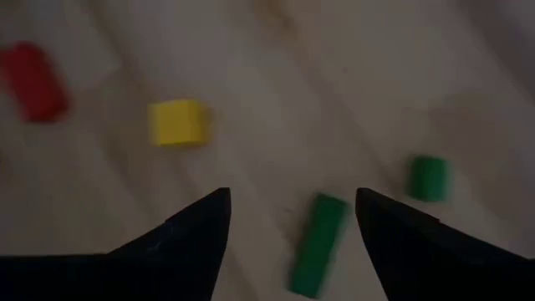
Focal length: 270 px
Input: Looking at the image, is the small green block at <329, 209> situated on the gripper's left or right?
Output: right
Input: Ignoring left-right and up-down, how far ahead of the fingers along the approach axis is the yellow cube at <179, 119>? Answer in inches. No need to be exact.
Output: 4 inches
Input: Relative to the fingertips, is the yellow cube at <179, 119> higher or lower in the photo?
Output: higher
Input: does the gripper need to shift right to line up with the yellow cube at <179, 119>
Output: no
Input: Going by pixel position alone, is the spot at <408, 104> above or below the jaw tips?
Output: above
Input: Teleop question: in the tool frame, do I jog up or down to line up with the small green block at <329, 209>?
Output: down
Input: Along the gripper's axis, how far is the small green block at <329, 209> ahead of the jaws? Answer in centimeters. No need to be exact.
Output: 8 centimeters
